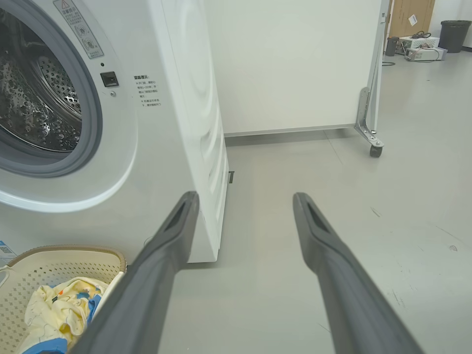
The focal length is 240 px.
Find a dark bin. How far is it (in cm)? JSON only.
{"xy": [450, 35], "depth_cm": 230.3}
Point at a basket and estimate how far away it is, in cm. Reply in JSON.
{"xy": [44, 265], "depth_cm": 54.9}
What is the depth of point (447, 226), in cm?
65.6
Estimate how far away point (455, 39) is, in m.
2.31
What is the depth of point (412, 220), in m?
0.69
